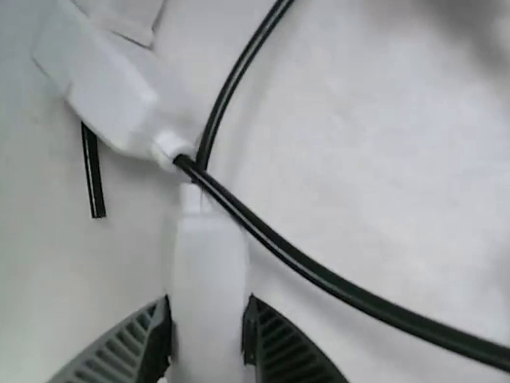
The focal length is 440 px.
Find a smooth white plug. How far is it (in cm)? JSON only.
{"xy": [126, 96], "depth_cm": 13.2}
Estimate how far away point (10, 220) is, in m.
0.20
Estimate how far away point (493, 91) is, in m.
0.11
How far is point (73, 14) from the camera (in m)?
0.14
